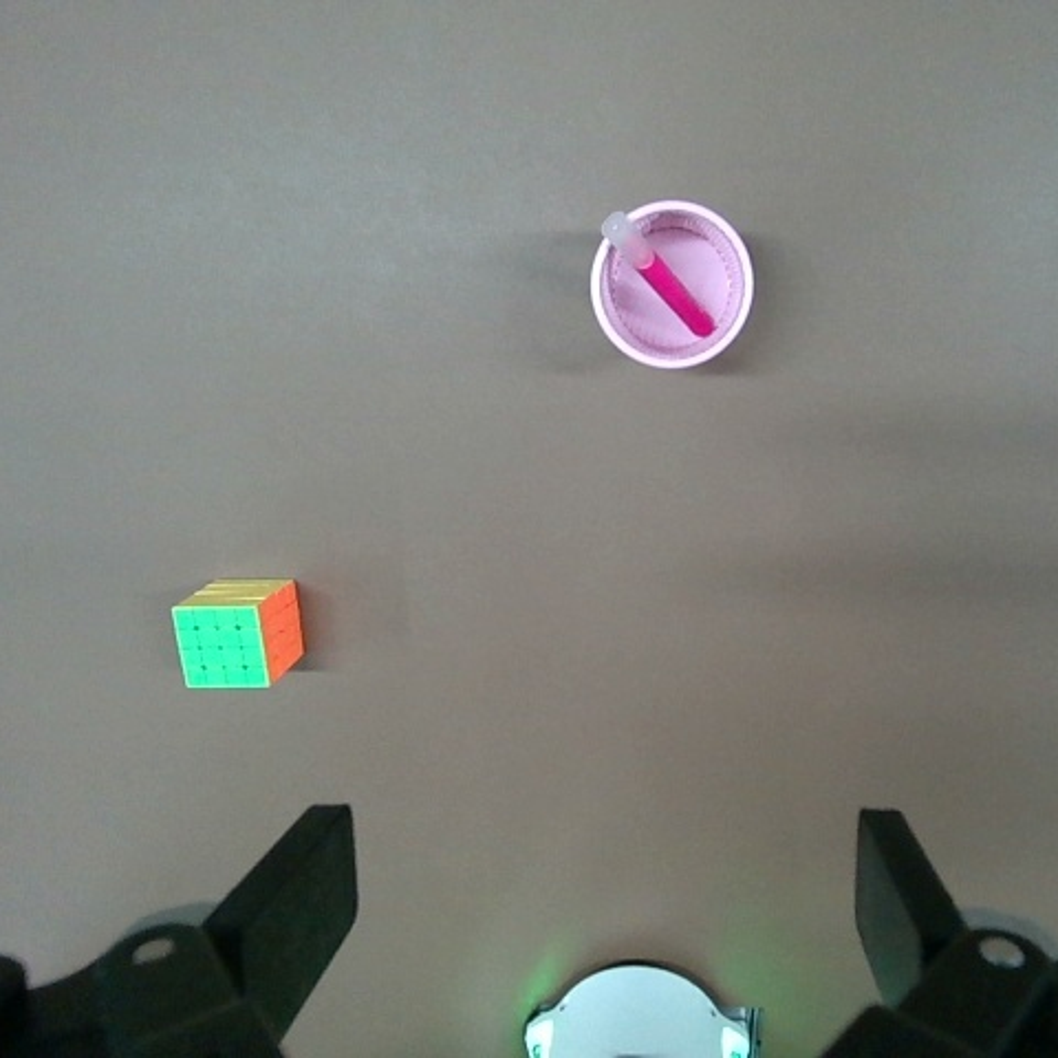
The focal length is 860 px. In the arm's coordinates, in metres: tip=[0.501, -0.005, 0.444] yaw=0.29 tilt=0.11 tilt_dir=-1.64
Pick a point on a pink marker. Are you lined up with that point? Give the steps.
Pink marker: pixel (620, 230)
Going straight down, the gripper lands at: (670, 503)
Gap right in the picture ~ -0.020 m
Gap up in the picture ~ 0.166 m
Picture right, in the arm's axes = (cos(yaw), sin(yaw)) = (cos(0.29), sin(0.29)) = (0.958, 0.286)
Picture up, in the arm's axes = (-sin(yaw), cos(yaw)) = (-0.286, 0.958)
Move = gap right * picture right + gap up * picture up = -0.020 * (0.958, 0.286) + 0.166 * (-0.286, 0.958) = (-0.067, 0.153) m
Goal = tip + move = (0.501, -0.005) + (-0.067, 0.153) = (0.434, 0.148) m
Length of the move = sqrt((-0.067)**2 + 0.153**2) = 0.167 m
Lined up (within 0.02 m)? 0.167 >= 0.02, so no
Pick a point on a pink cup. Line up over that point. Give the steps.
Pink cup: pixel (699, 225)
Going straight down, the gripper lands at: (670, 503)
Gap right in the picture ~ 0.022 m
Gap up in the picture ~ 0.175 m
Picture right, in the arm's axes = (cos(yaw), sin(yaw)) = (cos(0.29), sin(0.29)) = (0.958, 0.286)
Picture up, in the arm's axes = (-sin(yaw), cos(yaw)) = (-0.286, 0.958)
Move = gap right * picture right + gap up * picture up = 0.022 * (0.958, 0.286) + 0.175 * (-0.286, 0.958) = (-0.029, 0.174) m
Goal = tip + move = (0.501, -0.005) + (-0.029, 0.174) = (0.472, 0.169) m
Length of the move = sqrt((-0.029)**2 + 0.174**2) = 0.176 m
Lined up to begin with (within 0.02 m)? 0.176 >= 0.02, so no
